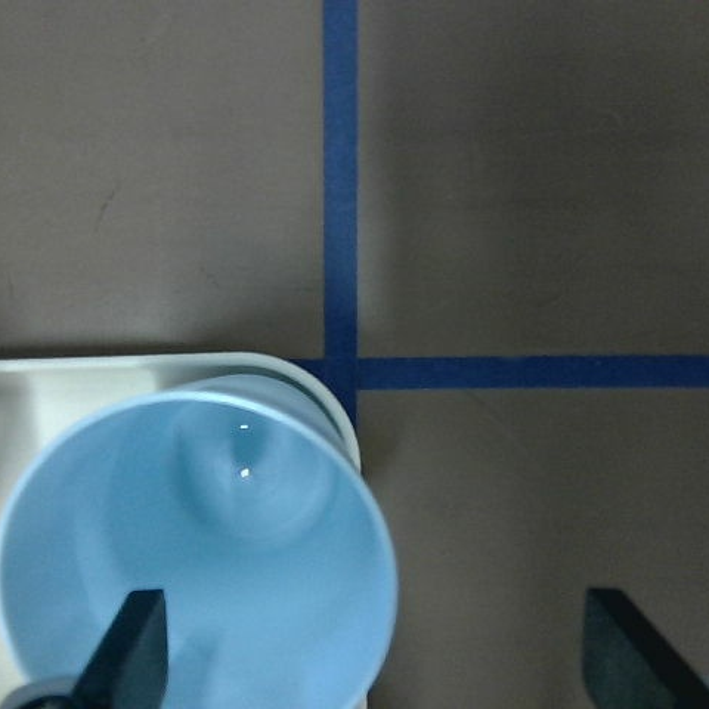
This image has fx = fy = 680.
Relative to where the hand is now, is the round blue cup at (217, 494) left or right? left
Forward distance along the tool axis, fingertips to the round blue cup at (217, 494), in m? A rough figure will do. 0.05 m
